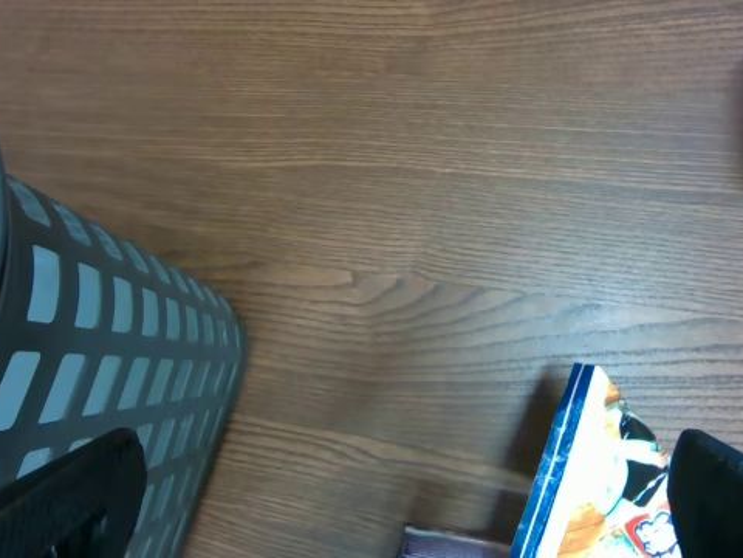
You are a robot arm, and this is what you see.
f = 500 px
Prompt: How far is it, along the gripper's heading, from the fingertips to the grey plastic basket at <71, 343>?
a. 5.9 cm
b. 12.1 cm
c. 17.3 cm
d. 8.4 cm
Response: d. 8.4 cm

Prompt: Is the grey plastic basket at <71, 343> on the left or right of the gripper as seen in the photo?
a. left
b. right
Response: a. left

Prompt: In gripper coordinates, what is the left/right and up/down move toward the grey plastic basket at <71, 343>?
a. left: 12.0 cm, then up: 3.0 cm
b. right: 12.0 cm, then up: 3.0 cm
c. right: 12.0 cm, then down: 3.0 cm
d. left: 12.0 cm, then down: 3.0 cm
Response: d. left: 12.0 cm, then down: 3.0 cm

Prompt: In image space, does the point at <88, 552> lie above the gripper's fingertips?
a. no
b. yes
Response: a. no

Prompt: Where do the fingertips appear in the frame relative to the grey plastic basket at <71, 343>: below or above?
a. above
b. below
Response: b. below

